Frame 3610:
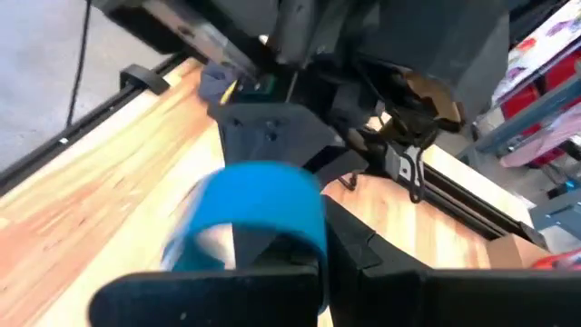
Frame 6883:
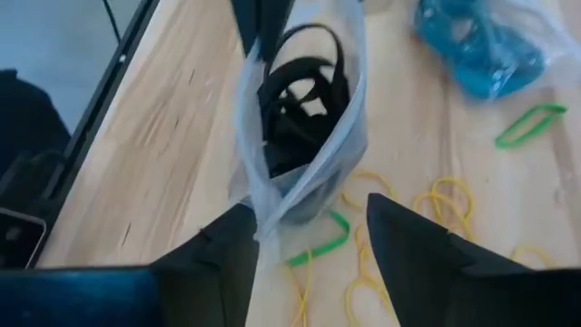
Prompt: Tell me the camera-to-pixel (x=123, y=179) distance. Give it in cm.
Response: The depth is 23.9cm.

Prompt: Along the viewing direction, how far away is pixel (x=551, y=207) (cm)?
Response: The depth is 24.3cm.

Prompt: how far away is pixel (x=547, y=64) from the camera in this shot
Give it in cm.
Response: Close to 26.9cm.

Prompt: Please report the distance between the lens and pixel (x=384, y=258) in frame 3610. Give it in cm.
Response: 6.3cm from the camera.

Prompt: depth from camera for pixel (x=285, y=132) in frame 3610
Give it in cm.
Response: Somewhere near 12.6cm.

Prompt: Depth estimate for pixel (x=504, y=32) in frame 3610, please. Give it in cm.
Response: Roughly 10.3cm.

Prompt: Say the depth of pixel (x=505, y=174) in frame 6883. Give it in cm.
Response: 25.3cm.

